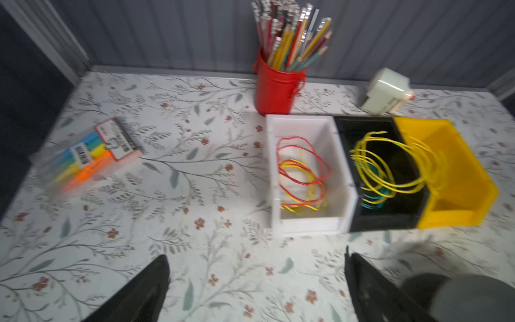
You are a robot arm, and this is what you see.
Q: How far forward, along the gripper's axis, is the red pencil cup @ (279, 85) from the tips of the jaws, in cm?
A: roughly 29.3 cm
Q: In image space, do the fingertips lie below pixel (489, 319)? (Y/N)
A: N
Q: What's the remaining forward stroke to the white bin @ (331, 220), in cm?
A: roughly 14.4 cm
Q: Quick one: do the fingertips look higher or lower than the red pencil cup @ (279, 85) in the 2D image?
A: lower
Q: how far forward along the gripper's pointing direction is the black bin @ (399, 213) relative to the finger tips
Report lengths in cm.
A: roughly 16.0 cm
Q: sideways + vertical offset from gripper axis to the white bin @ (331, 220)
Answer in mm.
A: right by 114 mm; down by 110 mm
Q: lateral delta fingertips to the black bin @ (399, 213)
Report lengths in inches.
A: right by 9.1 in
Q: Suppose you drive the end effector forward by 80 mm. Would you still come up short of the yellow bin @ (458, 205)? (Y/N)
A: Y
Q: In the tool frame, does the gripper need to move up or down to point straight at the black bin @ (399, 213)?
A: down
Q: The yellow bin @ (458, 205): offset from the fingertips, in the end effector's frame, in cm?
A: right by 37.0 cm; down by 12.6 cm; forward by 19.5 cm
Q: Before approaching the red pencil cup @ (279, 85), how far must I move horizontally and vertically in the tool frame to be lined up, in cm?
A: right by 4.5 cm; up by 5.5 cm
